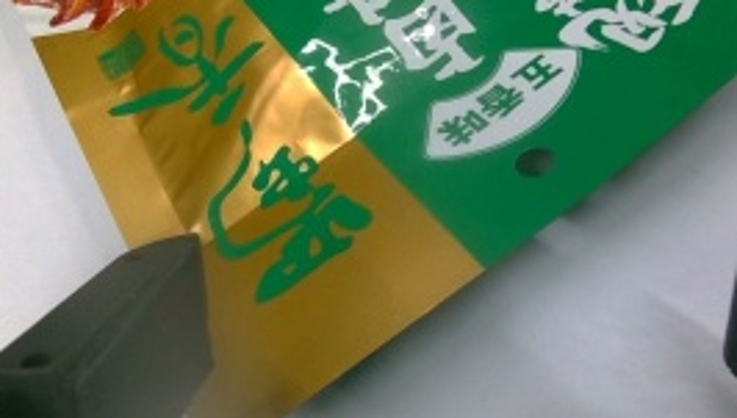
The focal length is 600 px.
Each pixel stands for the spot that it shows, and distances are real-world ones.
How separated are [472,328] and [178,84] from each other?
10.1 centimetres

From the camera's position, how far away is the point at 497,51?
143mm

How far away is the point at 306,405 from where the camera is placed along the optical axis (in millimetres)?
110

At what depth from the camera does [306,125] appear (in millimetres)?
144

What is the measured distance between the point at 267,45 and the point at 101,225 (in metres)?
0.062

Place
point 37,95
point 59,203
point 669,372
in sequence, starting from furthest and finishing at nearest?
point 37,95 > point 59,203 > point 669,372

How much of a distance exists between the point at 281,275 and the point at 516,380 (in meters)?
0.049

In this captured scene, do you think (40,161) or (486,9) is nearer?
(486,9)

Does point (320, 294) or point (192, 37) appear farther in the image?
point (192, 37)

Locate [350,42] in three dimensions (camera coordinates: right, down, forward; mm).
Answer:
(-4, -42, 152)

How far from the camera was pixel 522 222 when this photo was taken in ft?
0.398

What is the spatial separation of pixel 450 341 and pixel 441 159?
0.131ft

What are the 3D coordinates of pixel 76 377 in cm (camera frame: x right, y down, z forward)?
(-3.0, 1.7, 6.3)

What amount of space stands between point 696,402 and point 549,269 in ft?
0.118

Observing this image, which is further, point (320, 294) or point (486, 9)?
point (486, 9)

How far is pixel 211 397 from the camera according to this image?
104mm

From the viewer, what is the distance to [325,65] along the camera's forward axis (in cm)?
15.0

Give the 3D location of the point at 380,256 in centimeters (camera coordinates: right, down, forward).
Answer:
(0.3, 0.9, 12.0)

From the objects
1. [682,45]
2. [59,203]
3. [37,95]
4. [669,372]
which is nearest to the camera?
[669,372]

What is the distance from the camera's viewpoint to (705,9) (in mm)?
134

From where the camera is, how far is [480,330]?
0.118 m

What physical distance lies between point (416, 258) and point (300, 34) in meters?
0.070

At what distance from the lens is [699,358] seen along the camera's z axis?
105 mm
